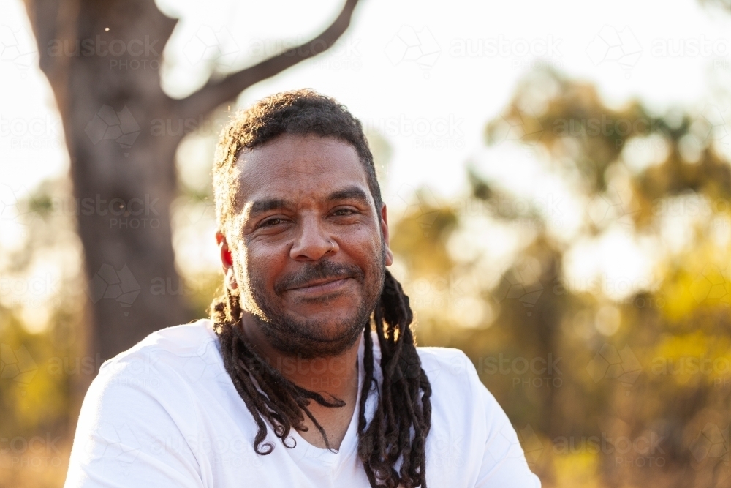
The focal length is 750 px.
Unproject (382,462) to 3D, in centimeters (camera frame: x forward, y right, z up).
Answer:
(237, 5, -69)

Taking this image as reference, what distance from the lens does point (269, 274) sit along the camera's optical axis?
235 centimetres

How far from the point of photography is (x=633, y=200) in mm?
9703

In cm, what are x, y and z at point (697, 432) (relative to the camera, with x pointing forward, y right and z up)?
(632, 281, -160)

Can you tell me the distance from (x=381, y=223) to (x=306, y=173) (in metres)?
0.45

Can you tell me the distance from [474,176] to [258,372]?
1026cm

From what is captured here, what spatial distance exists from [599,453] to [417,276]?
252 inches

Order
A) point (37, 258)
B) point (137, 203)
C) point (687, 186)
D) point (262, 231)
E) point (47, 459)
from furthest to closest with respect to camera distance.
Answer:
point (37, 258) → point (687, 186) → point (47, 459) → point (137, 203) → point (262, 231)

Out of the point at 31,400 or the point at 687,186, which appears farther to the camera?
the point at 31,400

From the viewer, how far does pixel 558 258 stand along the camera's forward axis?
40.0 feet

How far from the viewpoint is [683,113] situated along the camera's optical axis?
29.9 ft

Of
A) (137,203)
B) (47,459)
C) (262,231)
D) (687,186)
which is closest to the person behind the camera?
(262,231)

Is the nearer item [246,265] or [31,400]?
[246,265]

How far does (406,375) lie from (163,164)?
3.15 meters

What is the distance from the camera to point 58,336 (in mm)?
16141

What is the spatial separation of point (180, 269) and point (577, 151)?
7.91 metres

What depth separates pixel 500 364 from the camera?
13328 millimetres

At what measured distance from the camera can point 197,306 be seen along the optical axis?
47.0 ft

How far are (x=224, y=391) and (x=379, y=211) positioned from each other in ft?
2.82

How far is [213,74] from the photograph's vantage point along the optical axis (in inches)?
209

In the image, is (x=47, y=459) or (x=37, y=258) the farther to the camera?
(x=37, y=258)

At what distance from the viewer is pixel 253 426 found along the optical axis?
7.41 feet

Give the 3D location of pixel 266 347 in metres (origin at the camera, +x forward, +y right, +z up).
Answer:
(2.49, -0.33, -0.35)
